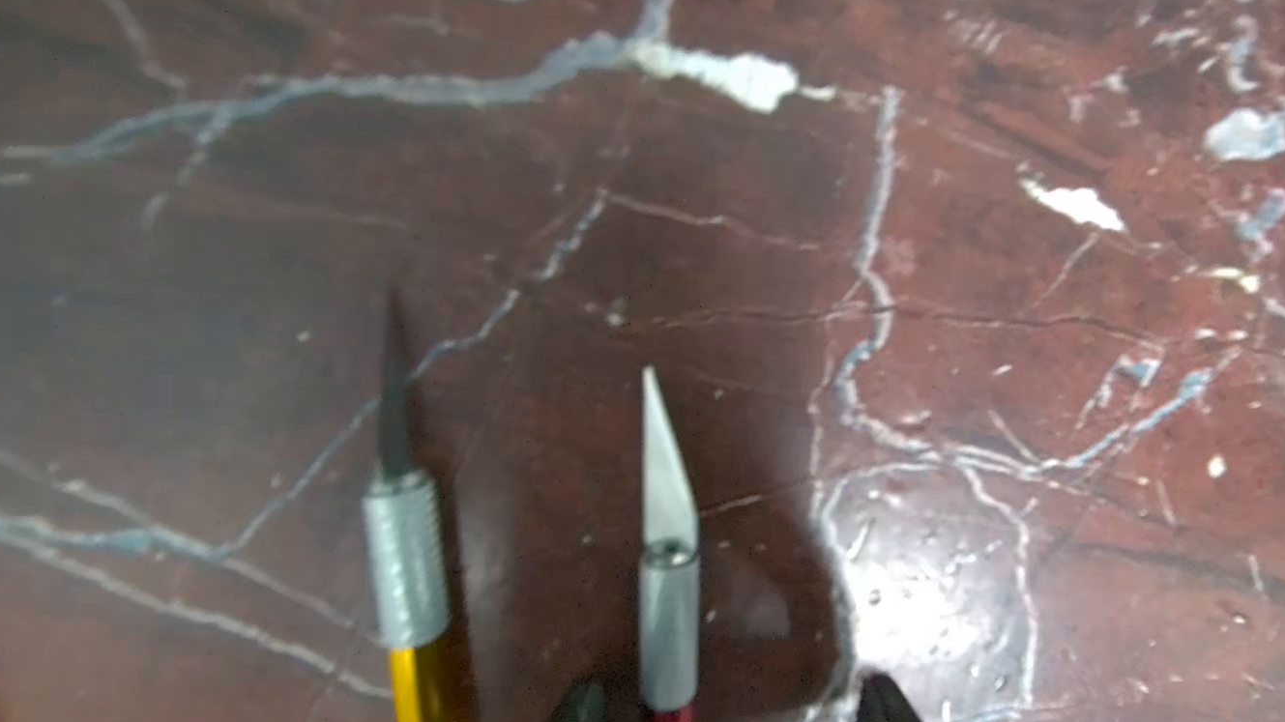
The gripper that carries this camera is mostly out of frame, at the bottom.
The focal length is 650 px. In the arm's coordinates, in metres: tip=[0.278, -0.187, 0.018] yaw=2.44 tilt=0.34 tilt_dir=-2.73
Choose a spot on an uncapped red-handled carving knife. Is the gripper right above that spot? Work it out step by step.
Uncapped red-handled carving knife: pixel (665, 630)
Where the gripper would land: (723, 685)
Error right in the picture ≈ -0.009 m
Error up in the picture ≈ 0.014 m
Picture right, in the arm's axes = (cos(yaw), sin(yaw)) = (cos(2.44), sin(2.44)) = (-0.764, 0.645)
Picture up, in the arm's axes = (-sin(yaw), cos(yaw)) = (-0.645, -0.764)
Move = error right × picture right + error up × picture up = -0.009 × (-0.764, 0.645) + 0.014 × (-0.645, -0.764) = (-0.002, -0.017) m
Goal = tip + move = (0.278, -0.187) + (-0.002, -0.017) = (0.276, -0.204) m
Length of the move = √((-0.002)² + (-0.017)²) = 0.017 m
Lined up (within 0.02 m)? 0.017 < 0.02, so yes
